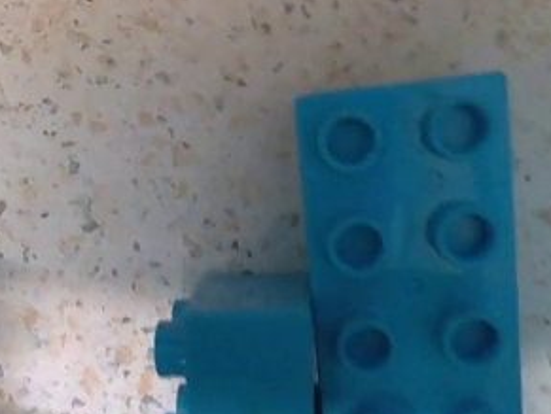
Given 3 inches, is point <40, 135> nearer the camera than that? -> No
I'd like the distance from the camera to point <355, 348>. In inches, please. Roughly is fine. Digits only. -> 5
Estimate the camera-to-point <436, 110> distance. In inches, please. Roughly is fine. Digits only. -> 5
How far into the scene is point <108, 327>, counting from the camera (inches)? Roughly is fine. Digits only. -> 6
